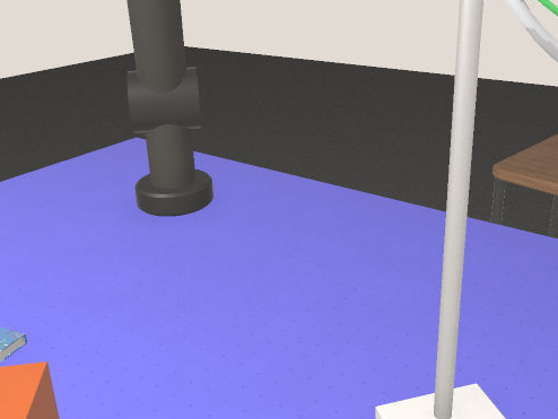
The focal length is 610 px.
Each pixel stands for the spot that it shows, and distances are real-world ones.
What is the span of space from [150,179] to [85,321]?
11.77 inches

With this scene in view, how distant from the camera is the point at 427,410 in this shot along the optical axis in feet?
1.63

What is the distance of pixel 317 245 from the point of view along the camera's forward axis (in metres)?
0.79

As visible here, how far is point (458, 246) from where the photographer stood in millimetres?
422

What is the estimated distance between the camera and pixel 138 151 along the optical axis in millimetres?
1165

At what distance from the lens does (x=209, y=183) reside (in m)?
0.92

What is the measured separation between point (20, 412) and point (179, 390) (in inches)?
6.13

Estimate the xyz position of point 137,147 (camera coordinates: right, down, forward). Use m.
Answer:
(-0.274, -0.121, 1.191)

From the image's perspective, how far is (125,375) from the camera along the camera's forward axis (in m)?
0.58

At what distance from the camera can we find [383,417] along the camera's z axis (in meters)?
0.49

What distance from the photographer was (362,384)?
21.63 inches

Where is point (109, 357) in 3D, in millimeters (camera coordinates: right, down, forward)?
(-162, 141, 602)

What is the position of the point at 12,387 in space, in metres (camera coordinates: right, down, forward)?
(-0.188, 0.125, 0.449)

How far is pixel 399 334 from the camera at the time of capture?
0.61 m
